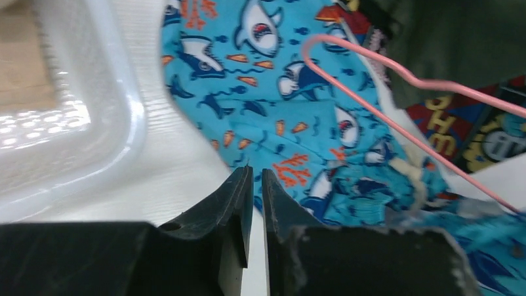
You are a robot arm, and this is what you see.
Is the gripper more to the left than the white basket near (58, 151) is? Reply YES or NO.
NO.
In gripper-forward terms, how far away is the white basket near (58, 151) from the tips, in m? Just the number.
0.062
